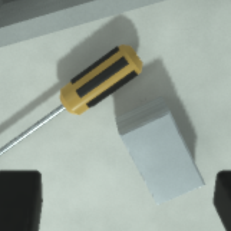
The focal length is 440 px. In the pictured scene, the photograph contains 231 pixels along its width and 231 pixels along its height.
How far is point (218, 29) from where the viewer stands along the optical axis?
0.735 ft

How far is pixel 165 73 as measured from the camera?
23.1 cm

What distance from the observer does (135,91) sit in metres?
0.233

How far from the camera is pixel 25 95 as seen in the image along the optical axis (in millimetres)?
228

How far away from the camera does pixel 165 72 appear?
0.230 meters
